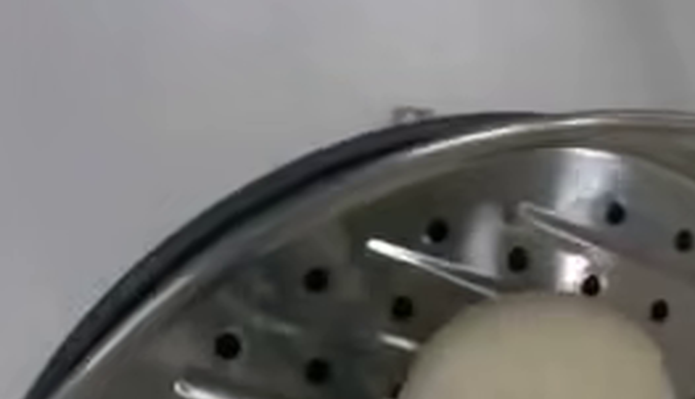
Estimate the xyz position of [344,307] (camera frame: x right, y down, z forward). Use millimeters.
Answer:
(0, 29, 236)

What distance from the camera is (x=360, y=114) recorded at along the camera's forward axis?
0.385m

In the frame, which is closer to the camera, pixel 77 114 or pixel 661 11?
pixel 77 114

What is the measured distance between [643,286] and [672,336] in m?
0.019

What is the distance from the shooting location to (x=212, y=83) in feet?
1.229

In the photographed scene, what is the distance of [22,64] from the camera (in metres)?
0.363

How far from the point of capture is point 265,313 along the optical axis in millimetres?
231

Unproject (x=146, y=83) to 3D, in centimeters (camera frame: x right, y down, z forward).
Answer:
(-7.8, -4.6, 37.1)

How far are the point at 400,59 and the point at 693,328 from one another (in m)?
0.185

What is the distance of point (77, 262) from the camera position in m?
0.369

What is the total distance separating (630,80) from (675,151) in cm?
23.8

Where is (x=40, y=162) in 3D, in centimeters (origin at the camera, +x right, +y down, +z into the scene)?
(-11.7, -1.3, 36.5)

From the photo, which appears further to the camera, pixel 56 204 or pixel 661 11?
pixel 661 11

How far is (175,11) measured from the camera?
372mm

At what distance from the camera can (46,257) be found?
1.202ft

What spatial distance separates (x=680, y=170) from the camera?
9.66 inches

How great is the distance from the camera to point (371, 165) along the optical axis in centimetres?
17.0

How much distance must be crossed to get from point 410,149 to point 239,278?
0.253 ft

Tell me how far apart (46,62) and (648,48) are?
26.3 centimetres
